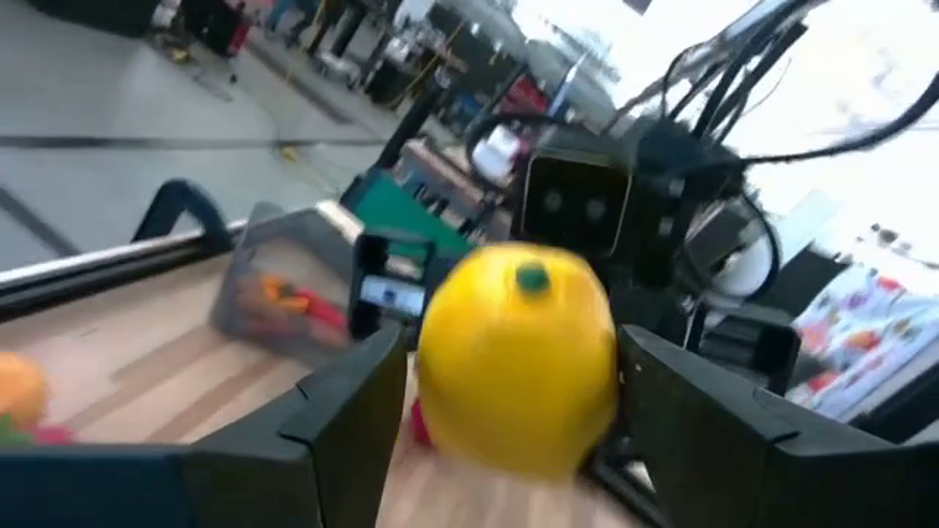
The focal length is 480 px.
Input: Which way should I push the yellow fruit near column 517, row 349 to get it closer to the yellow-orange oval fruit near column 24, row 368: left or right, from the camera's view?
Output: left
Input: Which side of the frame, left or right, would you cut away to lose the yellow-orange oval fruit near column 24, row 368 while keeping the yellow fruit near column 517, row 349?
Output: left
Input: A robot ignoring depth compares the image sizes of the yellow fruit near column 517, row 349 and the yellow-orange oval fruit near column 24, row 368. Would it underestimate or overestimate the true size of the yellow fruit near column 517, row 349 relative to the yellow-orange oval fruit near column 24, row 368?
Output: overestimate
